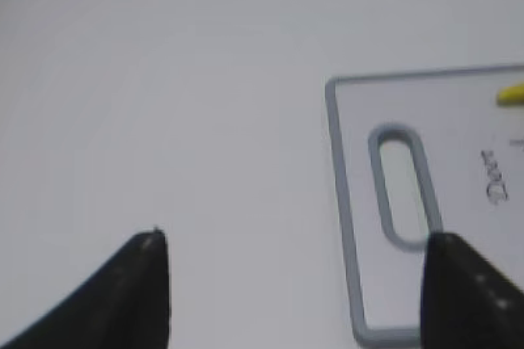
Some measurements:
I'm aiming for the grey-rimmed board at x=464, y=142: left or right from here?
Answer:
right
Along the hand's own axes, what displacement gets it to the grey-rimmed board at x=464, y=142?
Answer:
right by 134 millimetres, down by 122 millimetres, forward by 350 millimetres
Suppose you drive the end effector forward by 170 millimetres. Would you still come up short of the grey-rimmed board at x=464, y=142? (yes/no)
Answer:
yes
